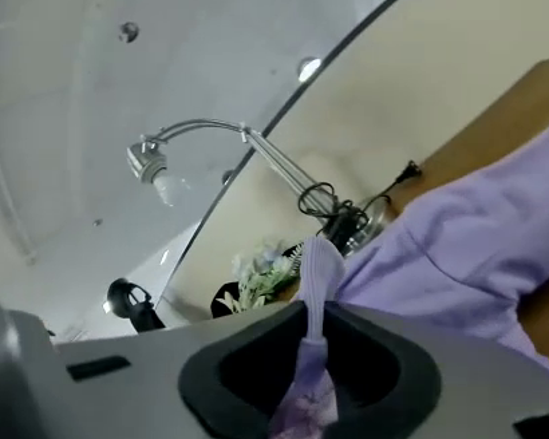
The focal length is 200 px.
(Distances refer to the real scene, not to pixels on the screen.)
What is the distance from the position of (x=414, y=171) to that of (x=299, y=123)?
0.762 feet

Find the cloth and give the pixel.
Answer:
(304,404)

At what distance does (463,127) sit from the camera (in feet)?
0.745

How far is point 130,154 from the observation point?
30.5 centimetres

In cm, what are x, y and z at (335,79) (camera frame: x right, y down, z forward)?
(10.0, -25.0, 29.8)

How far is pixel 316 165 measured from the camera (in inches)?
15.18

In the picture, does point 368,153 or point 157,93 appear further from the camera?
point 157,93

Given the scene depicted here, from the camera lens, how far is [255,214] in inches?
20.14

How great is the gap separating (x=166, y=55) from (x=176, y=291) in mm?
3074

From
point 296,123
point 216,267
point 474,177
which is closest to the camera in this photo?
point 474,177

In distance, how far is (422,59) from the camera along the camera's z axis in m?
0.215

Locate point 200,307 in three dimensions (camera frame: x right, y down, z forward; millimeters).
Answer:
(-352, 404, 908)

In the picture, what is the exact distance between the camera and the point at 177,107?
321.2cm

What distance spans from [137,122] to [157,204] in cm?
184.4

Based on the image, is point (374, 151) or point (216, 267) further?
point (216, 267)

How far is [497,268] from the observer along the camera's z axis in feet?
0.266

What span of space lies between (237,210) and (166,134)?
0.271 metres

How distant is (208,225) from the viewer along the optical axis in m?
0.615
